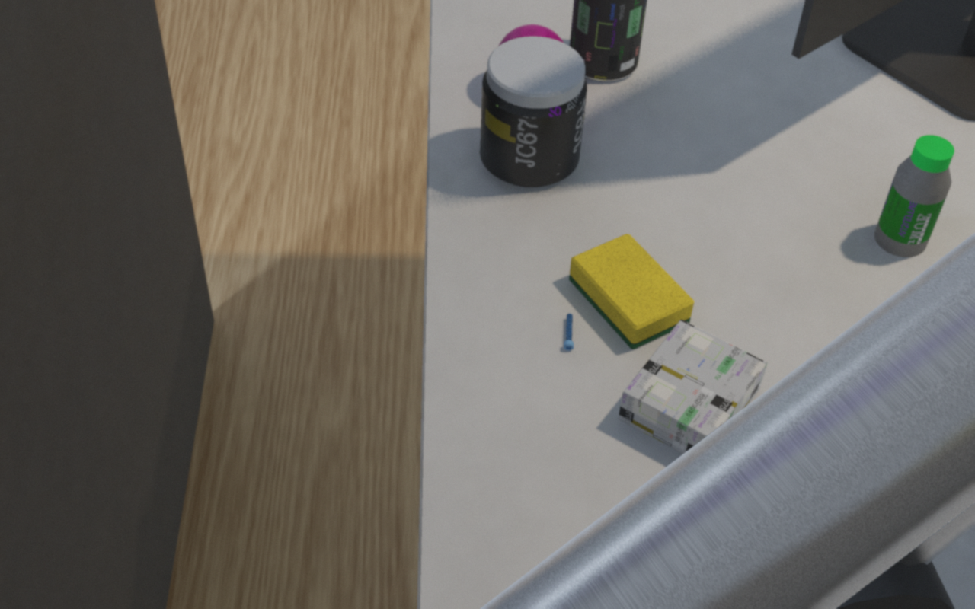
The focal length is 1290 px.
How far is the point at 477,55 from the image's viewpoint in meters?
1.223

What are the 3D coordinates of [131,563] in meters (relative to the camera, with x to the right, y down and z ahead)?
(-0.392, 0.285, 1.421)

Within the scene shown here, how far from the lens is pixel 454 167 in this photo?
1.115 metres

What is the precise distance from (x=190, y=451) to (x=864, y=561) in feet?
4.555

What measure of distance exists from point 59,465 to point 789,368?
64.1 centimetres

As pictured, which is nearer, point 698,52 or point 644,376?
point 644,376

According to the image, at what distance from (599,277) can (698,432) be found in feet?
0.533

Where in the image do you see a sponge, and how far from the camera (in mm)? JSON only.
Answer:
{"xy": [630, 290], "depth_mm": 987}

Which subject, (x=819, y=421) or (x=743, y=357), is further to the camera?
(x=743, y=357)

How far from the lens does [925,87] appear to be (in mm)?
1196

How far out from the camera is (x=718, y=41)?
1250mm

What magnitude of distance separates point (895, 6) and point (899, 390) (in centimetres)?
91.0

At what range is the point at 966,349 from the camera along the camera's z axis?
471 mm

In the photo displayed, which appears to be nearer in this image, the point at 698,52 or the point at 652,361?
the point at 652,361

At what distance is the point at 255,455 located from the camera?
1.765 m

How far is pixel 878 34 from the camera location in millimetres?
1249

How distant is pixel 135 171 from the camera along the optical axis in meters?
1.423

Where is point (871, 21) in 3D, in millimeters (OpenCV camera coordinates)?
(376, -277, 1264)

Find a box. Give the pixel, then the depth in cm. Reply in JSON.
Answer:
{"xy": [690, 387], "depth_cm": 91.6}
